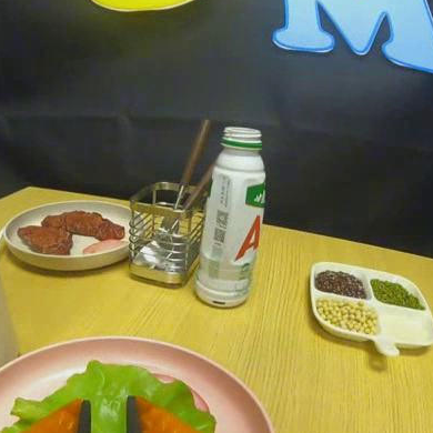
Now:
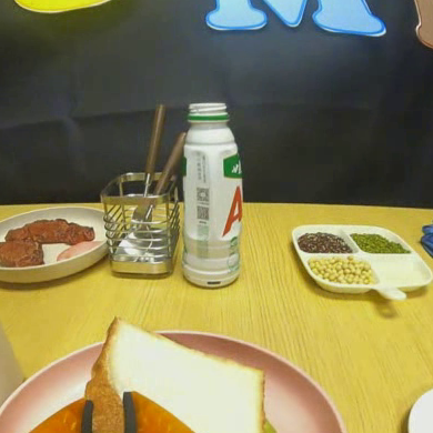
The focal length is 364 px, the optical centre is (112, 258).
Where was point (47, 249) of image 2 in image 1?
[76, 240]
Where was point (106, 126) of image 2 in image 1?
[160, 129]
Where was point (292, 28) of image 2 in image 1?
[359, 56]
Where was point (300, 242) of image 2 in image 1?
[317, 278]
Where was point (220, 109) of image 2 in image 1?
[254, 136]
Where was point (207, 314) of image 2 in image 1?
[202, 333]
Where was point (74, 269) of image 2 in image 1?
[95, 264]
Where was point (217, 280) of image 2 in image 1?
[222, 301]
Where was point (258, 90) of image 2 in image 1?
[312, 115]
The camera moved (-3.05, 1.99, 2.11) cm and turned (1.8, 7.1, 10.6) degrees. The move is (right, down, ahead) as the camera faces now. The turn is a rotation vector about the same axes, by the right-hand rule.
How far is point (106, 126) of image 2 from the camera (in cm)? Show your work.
Same point in image 1: (160, 129)
Lens distortion: too large to triangulate
Depth ≈ 67.6 cm
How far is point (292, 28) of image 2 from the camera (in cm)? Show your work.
Same point in image 1: (359, 56)
Lens distortion: too large to triangulate
Depth ≈ 48.1 cm
